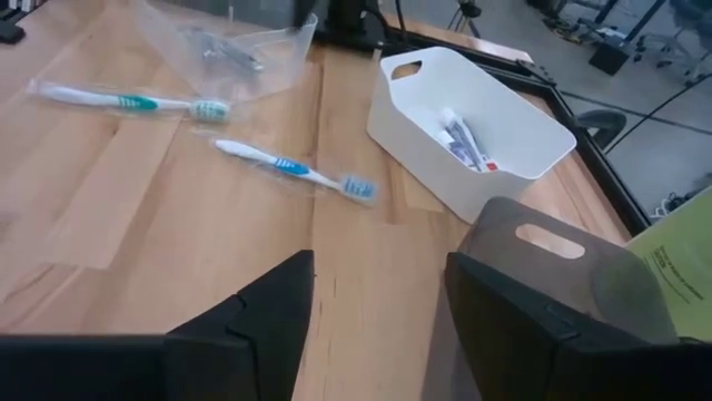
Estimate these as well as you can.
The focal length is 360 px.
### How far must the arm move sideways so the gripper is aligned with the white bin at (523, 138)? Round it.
The sideways correction needed to align the end effector with the white bin at (523, 138) is 0.19 meters right.

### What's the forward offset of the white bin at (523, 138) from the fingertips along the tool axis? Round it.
Projected onto the approach axis, the distance from the fingertips to the white bin at (523, 138) comes to 0.32 meters.

